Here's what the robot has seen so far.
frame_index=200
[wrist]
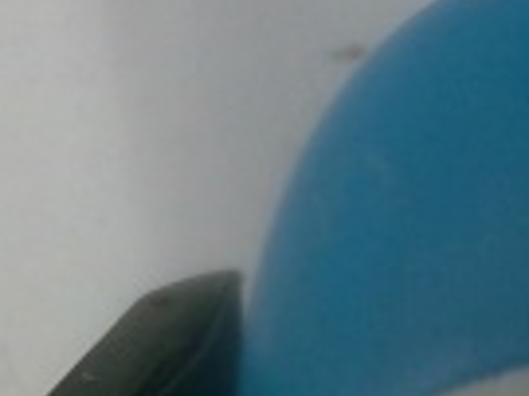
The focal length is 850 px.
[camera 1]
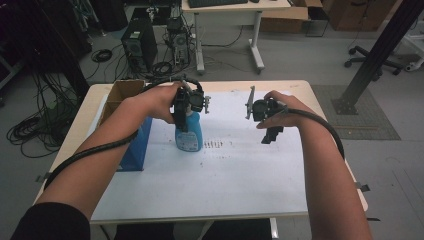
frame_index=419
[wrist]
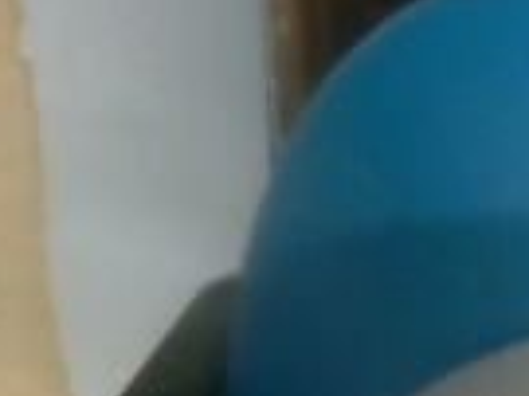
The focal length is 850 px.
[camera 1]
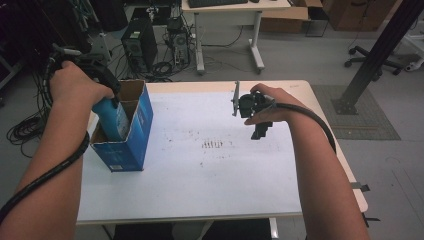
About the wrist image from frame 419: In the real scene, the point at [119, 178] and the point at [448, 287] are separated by 29.2 cm, point to point.
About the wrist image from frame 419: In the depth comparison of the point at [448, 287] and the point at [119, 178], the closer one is the point at [448, 287].
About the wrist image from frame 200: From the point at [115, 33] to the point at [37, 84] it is 2.8 cm.
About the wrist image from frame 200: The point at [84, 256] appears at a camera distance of 25.8 cm.
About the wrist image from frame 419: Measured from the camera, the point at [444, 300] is 6.9 cm away.
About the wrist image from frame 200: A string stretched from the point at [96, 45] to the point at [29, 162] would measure 4.0 cm.
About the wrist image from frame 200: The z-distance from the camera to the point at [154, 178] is 24.4 cm.
